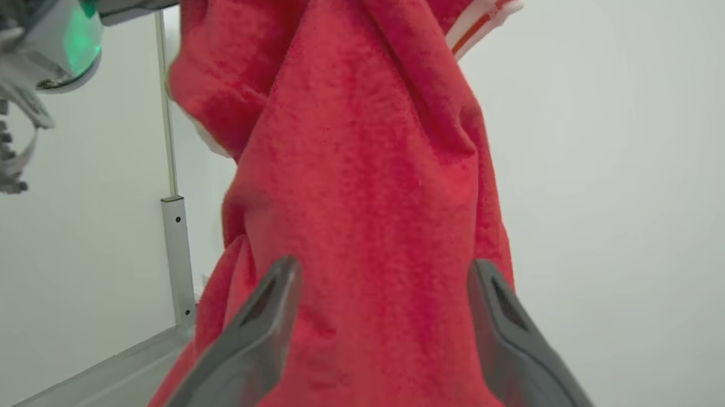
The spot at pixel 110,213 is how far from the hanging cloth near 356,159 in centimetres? Roughly 80.3 centimeters.
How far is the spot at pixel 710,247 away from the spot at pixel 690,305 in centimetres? My estimate is 8.3 centimeters.
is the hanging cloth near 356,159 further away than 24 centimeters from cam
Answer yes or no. No
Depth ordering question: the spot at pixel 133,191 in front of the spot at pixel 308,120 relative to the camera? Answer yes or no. No
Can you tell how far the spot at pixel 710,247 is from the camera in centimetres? Around 49.3 centimeters.
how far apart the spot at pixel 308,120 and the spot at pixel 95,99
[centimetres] ~77.9 centimeters
